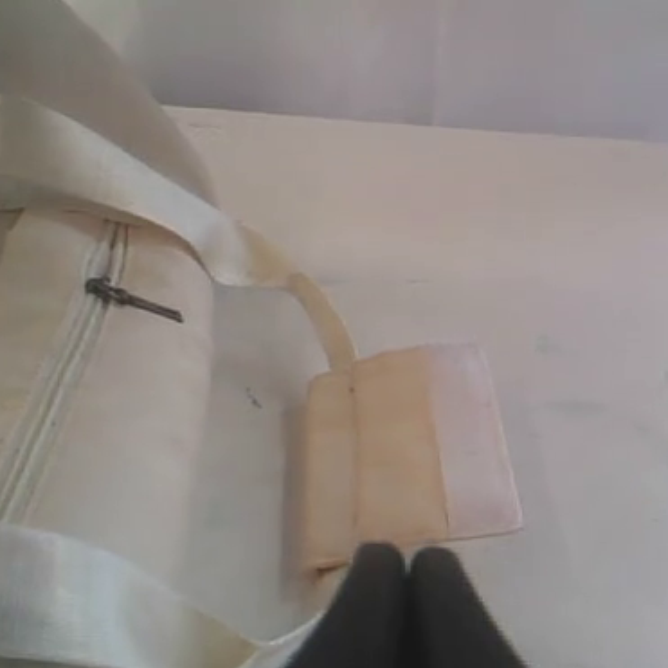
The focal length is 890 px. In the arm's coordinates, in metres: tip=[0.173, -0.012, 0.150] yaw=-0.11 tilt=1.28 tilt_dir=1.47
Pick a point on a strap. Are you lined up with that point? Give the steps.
Strap: pixel (20, 157)
Going straight down, the gripper lands: below the picture
Gap right in the picture ≈ -0.151 m
Gap up in the picture ≈ 0.256 m
Picture right, in the arm's axes = (cos(yaw), sin(yaw)) = (cos(-0.11), sin(-0.11)) = (0.994, -0.110)
Picture up, in the arm's axes = (-sin(yaw), cos(yaw)) = (0.110, 0.994)
Move = gap right · picture right + gap up · picture up = -0.151 · (0.994, -0.110) + 0.256 · (0.110, 0.994) = (-0.122, 0.271) m
Target = tip + move = (0.173, -0.012) + (-0.122, 0.271) = (0.051, 0.259) m
Length of the move = √((-0.122)² + 0.271²) = 0.297 m
Lined up (within 0.02 m)? 0.297 ≥ 0.02, so no
